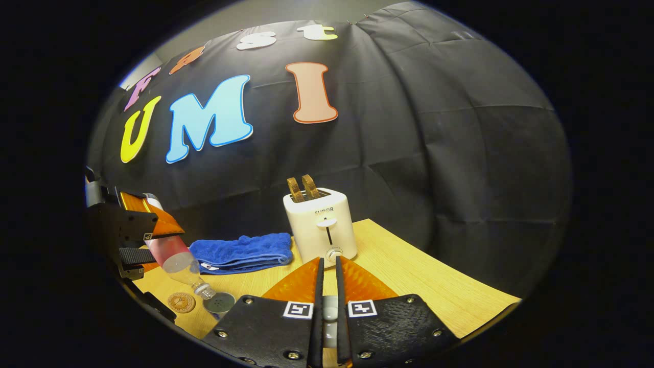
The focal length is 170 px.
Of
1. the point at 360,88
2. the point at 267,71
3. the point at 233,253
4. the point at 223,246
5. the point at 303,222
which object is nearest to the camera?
the point at 303,222

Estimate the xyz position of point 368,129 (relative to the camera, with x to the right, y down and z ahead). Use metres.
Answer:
(0.132, -0.220, 0.493)

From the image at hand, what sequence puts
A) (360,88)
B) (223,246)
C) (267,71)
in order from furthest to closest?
(360,88)
(267,71)
(223,246)

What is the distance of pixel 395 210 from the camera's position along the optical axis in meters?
0.494

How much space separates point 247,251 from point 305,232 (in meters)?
0.193

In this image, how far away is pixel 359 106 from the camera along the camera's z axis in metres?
0.491

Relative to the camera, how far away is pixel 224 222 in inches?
16.44

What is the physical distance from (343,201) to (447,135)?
0.343 meters

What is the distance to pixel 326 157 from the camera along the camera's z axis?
490mm

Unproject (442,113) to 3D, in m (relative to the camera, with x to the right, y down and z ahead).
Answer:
(0.309, -0.228, 0.318)

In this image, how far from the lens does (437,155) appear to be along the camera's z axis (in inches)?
14.37

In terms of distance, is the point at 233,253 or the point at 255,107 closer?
the point at 233,253

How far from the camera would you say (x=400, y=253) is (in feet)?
0.922

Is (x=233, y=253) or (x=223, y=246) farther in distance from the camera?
(x=223, y=246)

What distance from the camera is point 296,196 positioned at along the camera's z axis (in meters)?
0.331

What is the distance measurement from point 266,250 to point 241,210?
0.169 meters

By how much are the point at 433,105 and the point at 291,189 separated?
1.500 ft

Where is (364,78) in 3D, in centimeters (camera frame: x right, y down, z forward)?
(13.4, -46.0, 46.9)

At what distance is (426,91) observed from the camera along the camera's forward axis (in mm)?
332

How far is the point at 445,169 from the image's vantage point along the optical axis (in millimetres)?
351

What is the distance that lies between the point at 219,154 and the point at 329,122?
352 mm

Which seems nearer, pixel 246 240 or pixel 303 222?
pixel 303 222

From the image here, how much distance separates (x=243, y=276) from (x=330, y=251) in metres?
0.201
